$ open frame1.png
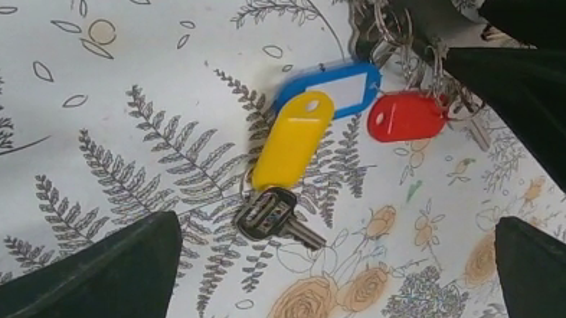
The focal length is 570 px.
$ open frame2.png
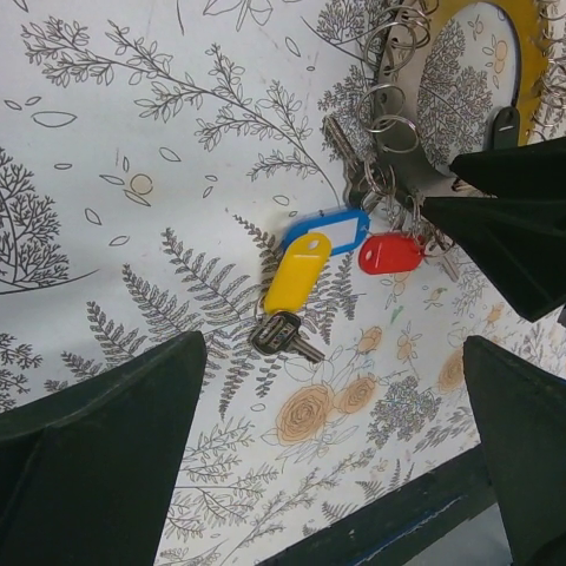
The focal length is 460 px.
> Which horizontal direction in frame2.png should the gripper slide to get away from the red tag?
Left
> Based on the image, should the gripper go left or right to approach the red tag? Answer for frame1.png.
Right
